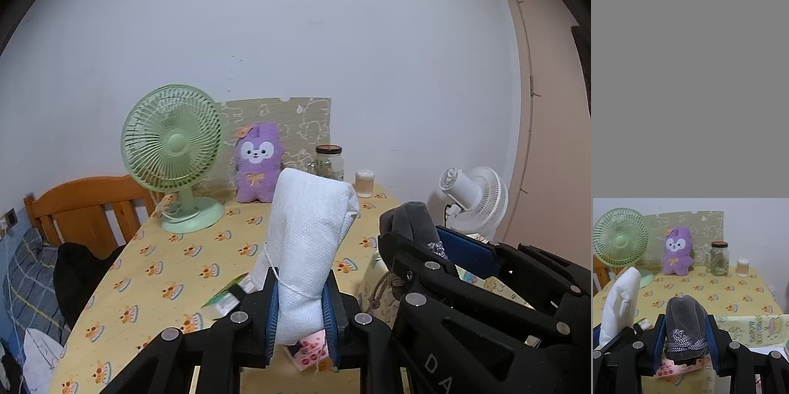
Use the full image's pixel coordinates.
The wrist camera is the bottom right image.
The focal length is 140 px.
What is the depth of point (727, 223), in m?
0.62
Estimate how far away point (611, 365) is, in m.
0.06
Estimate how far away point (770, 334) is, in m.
0.23
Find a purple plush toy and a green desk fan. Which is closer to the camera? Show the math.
Purple plush toy: pixel (677, 252), depth ≈ 60.8 cm
Green desk fan: pixel (621, 245), depth ≈ 42.8 cm
Compare the depths: 42.8 < 60.8
Answer: green desk fan
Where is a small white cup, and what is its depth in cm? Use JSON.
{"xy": [743, 268], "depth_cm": 58.0}
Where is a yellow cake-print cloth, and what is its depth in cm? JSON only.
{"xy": [721, 295], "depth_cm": 47.7}
